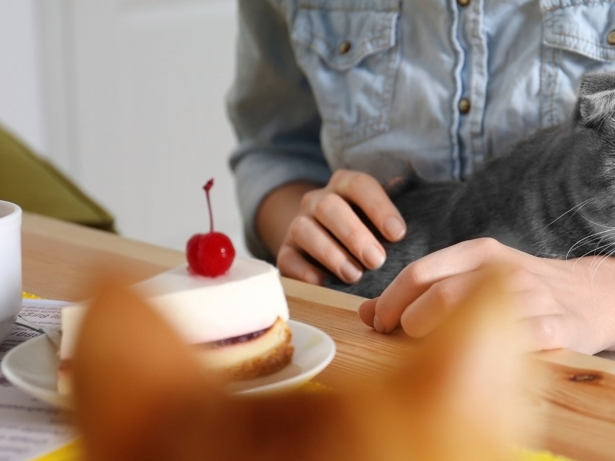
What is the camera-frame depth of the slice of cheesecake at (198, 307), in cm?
110.4
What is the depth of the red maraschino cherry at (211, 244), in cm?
111.5
